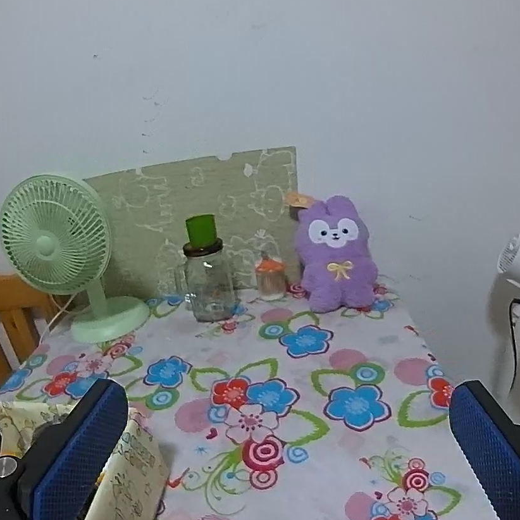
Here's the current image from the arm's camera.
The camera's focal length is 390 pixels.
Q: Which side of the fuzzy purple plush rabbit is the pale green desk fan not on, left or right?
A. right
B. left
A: A
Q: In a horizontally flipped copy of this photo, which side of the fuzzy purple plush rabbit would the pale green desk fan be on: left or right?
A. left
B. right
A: B
